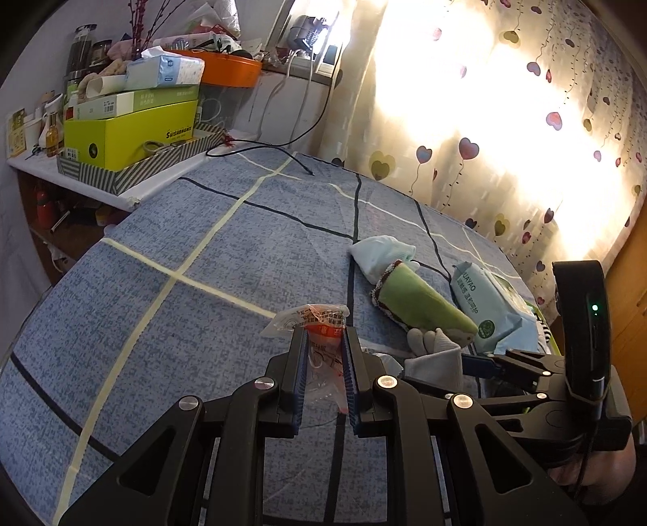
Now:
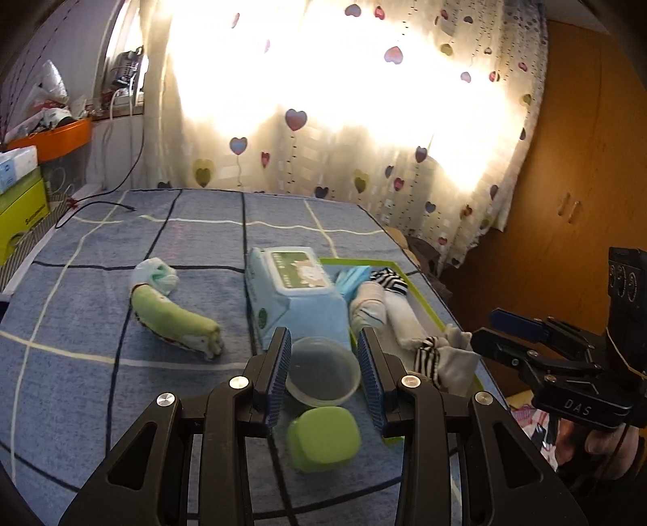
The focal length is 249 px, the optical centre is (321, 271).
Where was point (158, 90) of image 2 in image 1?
[362, 67]
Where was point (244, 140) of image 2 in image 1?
[429, 151]
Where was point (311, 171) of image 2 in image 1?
[468, 201]
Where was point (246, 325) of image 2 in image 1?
hidden
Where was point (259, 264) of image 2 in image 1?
[483, 279]
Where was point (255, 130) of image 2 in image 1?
[438, 147]
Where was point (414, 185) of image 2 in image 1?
[535, 242]
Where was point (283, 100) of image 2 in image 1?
[462, 129]
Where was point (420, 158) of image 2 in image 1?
[547, 219]
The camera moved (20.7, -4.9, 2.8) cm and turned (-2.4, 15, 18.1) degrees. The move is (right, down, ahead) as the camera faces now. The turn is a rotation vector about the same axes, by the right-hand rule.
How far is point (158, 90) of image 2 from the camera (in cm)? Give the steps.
Same point in image 1: (362, 67)
Lens distortion: too large to triangulate
Estimated depth ≈ 35.3 cm
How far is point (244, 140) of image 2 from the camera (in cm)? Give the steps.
Same point in image 1: (429, 151)
Lens distortion: too large to triangulate
Estimated depth ≈ 52.2 cm
